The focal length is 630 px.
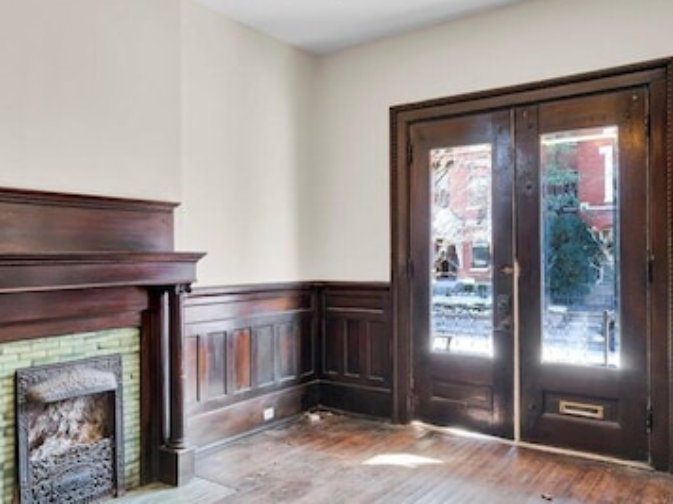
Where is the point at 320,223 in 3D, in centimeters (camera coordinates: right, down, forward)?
(-16, -26, 566)

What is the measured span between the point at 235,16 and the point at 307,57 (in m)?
1.07

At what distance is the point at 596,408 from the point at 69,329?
3.50 meters

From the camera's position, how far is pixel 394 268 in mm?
5288

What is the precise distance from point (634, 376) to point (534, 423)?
0.75 metres

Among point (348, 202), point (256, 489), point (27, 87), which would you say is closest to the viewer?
point (27, 87)

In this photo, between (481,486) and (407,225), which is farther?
(407,225)

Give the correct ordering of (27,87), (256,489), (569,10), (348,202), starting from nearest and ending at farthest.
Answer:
(27,87) < (256,489) < (569,10) < (348,202)

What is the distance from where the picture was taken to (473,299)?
497 cm

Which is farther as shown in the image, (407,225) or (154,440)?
(407,225)

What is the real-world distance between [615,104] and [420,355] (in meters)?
2.29

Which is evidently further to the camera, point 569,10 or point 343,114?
point 343,114

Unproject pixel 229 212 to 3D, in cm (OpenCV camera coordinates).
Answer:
(-83, -31, 477)

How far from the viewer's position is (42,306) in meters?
3.12

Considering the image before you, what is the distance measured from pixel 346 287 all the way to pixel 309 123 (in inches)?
60.5

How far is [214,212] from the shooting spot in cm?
462

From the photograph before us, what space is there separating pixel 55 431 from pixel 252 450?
1.61 meters

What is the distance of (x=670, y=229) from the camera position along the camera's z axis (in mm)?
4285

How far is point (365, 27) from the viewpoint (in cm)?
508

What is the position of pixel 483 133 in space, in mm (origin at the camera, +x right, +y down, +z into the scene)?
(1079, -901, 4908)

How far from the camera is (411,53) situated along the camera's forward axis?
17.2ft

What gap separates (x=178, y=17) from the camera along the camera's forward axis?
4096 mm

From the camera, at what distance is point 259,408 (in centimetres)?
493
